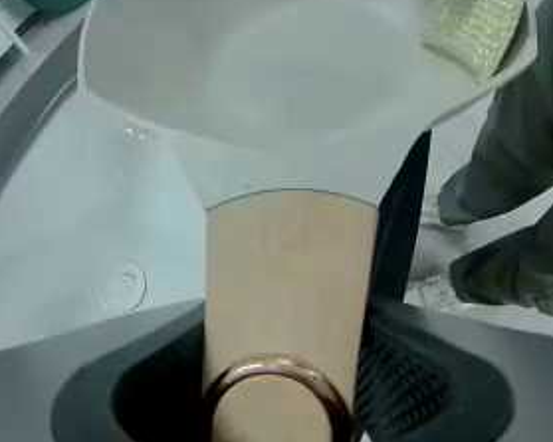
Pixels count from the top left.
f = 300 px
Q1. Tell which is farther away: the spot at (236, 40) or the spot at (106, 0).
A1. The spot at (236, 40)

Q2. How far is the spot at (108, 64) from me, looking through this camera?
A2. 16.7cm

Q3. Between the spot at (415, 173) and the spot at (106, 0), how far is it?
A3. 26.3cm

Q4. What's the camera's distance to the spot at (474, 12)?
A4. 13.4cm

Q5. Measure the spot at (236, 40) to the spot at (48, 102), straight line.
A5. 24.9cm

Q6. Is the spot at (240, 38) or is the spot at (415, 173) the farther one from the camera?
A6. The spot at (240, 38)

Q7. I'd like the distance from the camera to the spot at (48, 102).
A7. 29.5cm

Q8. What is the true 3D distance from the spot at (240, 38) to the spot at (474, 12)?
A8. 20.9cm

